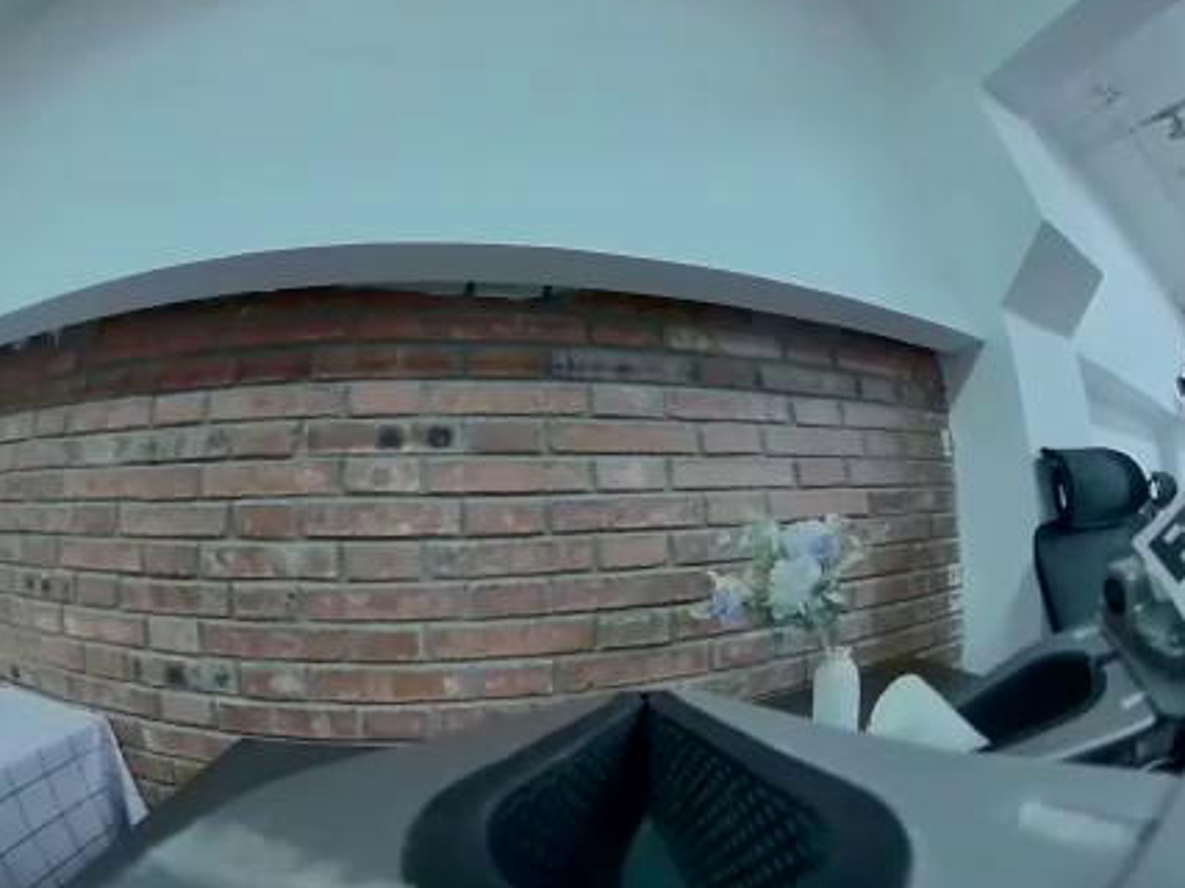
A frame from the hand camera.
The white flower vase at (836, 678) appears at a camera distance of 48.2 cm.
